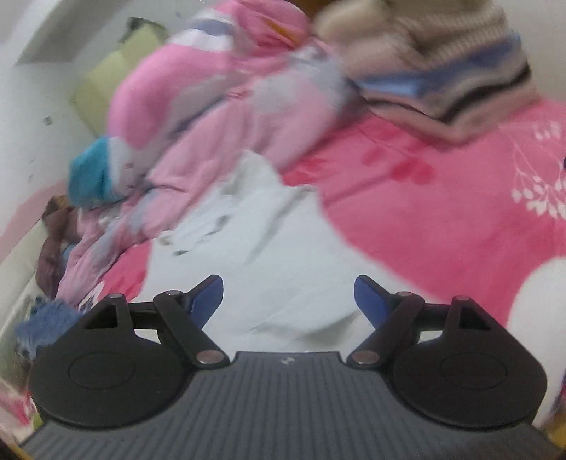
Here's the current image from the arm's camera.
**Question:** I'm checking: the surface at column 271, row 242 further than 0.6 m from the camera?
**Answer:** no

